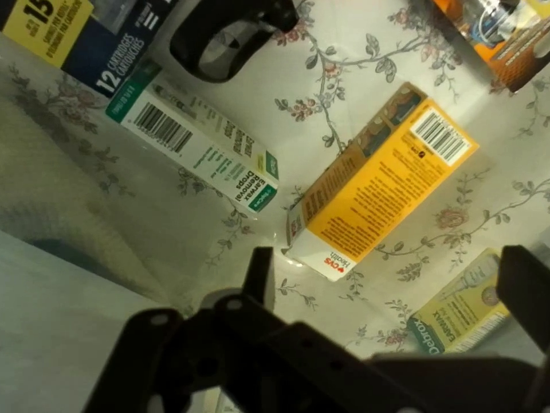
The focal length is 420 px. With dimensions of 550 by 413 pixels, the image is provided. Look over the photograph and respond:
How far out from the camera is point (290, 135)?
0.295 metres

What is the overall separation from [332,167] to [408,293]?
5.72 inches

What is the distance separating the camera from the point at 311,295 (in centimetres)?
35.8

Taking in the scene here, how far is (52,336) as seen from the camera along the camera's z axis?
0.180 meters

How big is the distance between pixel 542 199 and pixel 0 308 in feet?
1.161

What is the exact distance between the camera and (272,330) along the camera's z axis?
0.099 m

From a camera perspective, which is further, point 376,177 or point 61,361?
point 376,177

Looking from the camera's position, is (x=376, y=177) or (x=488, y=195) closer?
(x=376, y=177)

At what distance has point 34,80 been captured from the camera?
27.0 cm

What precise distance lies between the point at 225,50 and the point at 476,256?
261 millimetres

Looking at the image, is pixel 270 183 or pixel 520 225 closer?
pixel 270 183

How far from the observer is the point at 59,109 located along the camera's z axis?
27.8 centimetres

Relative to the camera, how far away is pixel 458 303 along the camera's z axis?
1.158 ft

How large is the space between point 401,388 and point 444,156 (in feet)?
0.699

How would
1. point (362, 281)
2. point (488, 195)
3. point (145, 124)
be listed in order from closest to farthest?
point (145, 124) < point (488, 195) < point (362, 281)

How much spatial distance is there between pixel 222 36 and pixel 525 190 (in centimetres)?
25.1

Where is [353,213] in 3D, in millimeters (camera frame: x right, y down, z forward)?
(53, 4, 280)

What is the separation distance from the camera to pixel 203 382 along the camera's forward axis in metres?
0.115

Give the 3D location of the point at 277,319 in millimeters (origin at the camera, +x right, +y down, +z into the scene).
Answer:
(1, 29, 107)

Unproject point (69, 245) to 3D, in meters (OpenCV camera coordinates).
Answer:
(-0.123, 0.024, 0.266)

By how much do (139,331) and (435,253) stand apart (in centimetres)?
29.2

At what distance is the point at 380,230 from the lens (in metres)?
0.289

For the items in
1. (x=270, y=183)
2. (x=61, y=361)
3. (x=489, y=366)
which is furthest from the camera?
(x=270, y=183)
